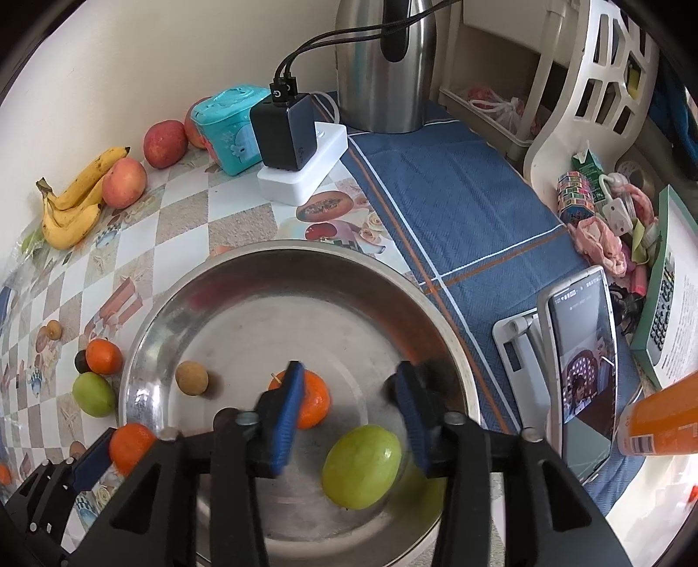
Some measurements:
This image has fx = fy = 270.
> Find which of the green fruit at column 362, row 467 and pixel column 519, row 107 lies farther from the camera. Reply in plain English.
Pixel column 519, row 107, I'd say.
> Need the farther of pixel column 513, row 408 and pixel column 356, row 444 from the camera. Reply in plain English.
Probably pixel column 513, row 408.
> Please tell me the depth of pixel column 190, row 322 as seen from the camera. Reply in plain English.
It's 17.6 cm away.
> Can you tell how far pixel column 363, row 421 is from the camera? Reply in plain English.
Estimated at 15.7 cm.
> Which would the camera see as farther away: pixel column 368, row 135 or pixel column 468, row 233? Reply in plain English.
Pixel column 368, row 135, it's more distant.
